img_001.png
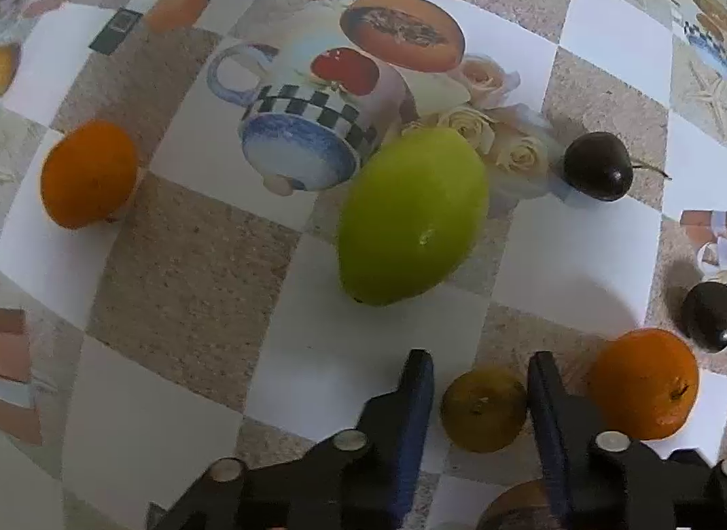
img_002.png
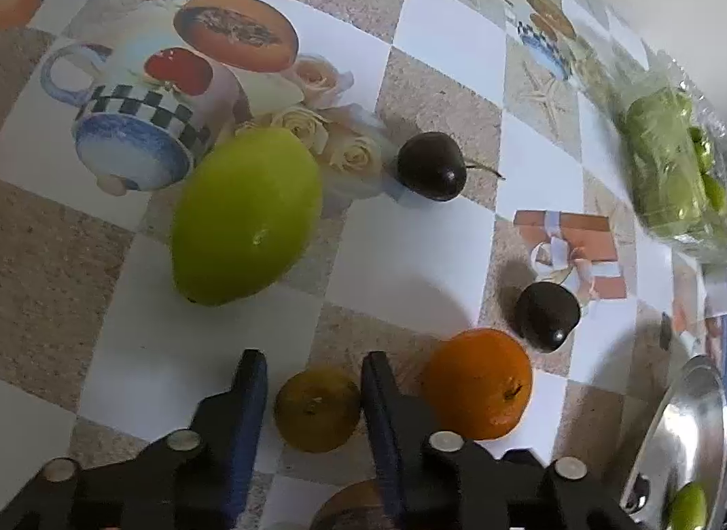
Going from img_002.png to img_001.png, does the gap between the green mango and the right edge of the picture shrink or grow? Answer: Shrink.
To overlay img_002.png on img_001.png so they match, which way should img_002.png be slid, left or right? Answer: Right.
